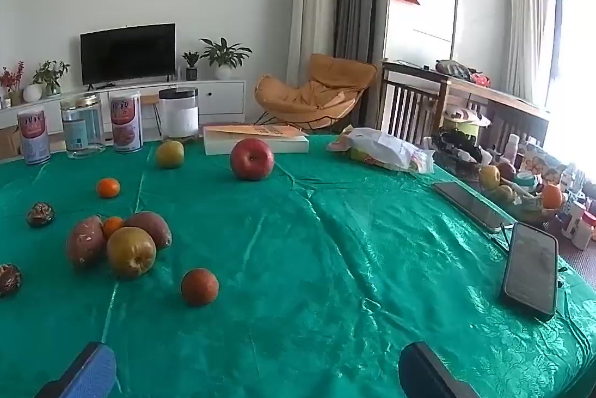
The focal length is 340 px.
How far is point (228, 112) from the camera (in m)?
2.816
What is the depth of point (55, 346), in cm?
23.4
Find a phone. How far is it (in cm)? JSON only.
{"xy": [469, 203], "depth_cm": 49.1}
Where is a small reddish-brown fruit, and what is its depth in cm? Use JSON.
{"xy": [200, 287], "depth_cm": 27.8}
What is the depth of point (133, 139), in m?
0.628
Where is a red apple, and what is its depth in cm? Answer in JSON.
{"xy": [251, 158], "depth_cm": 49.6}
